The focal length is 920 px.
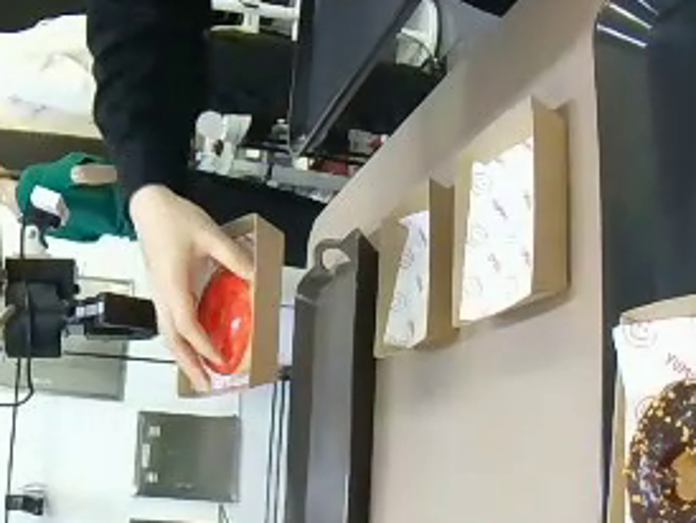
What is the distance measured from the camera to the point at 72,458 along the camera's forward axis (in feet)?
13.652

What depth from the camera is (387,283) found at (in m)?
0.972

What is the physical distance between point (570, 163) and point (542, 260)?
7.2 cm

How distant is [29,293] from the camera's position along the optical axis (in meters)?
0.759

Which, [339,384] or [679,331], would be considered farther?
[339,384]

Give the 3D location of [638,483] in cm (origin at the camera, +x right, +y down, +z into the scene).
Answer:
(14.4, 10.5, 43.0)

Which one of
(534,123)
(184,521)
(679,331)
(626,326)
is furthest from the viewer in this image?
(184,521)

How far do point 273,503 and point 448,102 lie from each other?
3.826 m

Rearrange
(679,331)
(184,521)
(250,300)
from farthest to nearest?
1. (184,521)
2. (250,300)
3. (679,331)

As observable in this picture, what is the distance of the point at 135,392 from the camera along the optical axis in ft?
14.281

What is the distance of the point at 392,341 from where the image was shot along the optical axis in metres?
0.886

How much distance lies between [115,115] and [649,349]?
1.711 feet

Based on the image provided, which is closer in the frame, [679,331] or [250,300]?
[679,331]

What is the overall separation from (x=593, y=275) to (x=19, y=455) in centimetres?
399.9

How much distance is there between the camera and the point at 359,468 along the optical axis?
938 millimetres

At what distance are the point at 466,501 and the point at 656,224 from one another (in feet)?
1.007

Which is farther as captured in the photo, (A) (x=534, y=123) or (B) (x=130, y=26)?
(B) (x=130, y=26)

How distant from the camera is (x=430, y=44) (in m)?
3.366

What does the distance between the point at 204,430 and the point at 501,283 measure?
12.793 ft

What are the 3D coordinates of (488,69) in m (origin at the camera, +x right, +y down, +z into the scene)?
(0.121, -0.167, 0.784)

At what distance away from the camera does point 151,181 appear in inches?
30.19

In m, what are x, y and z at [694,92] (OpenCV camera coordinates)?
(0.192, -0.099, 0.488)

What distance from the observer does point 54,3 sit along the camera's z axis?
491.4cm
